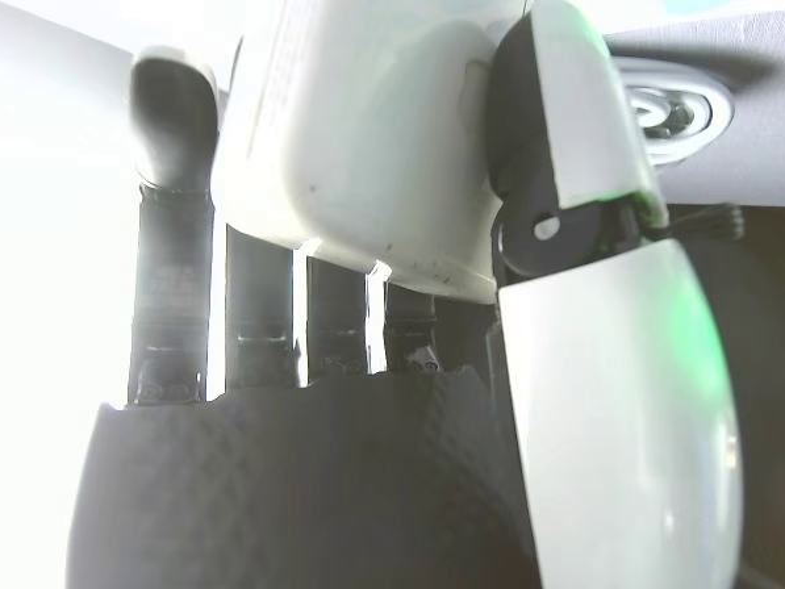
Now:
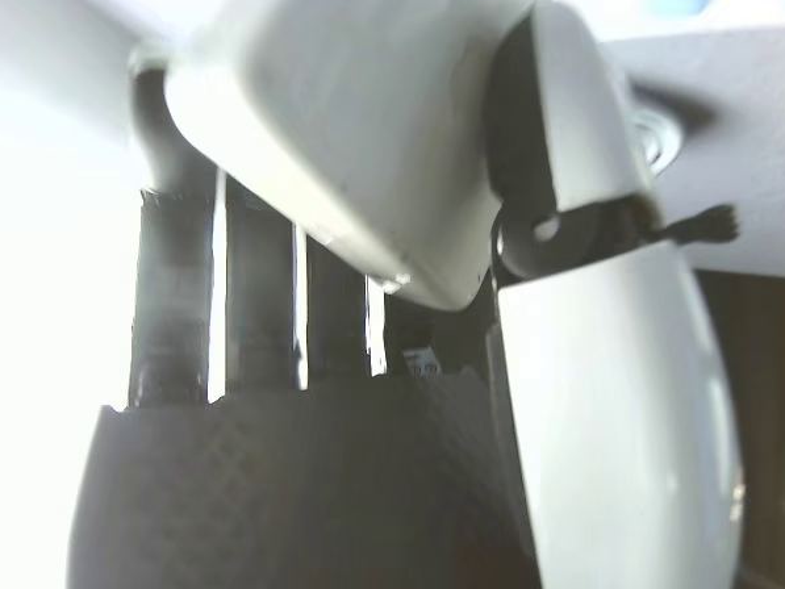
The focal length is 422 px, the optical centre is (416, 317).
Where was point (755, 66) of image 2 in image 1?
out of view
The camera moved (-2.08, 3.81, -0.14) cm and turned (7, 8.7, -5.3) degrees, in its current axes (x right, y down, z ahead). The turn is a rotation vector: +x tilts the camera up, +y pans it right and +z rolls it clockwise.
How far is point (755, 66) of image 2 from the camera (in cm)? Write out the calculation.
In image 1: out of view, so can't triangulate
Depth: about 19.7 cm
